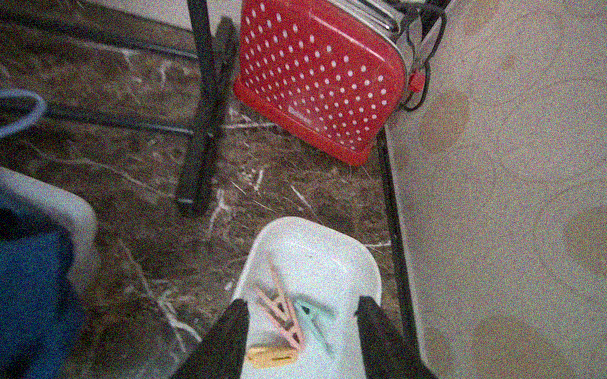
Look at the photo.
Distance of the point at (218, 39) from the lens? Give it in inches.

15.8 inches

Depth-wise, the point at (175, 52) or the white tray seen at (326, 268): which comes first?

The white tray seen at (326, 268)

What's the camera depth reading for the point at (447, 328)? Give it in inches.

12.5 inches

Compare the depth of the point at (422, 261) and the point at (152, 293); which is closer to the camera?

The point at (152, 293)

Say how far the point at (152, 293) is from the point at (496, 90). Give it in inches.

20.5 inches

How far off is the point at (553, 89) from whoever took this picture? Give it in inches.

9.4 inches

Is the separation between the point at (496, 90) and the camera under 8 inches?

Nope

